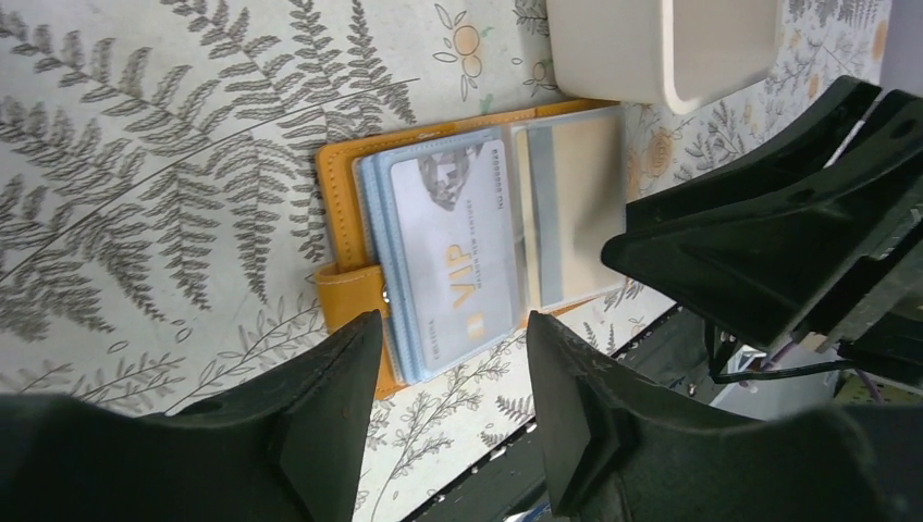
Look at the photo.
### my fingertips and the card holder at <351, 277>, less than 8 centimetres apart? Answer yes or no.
yes

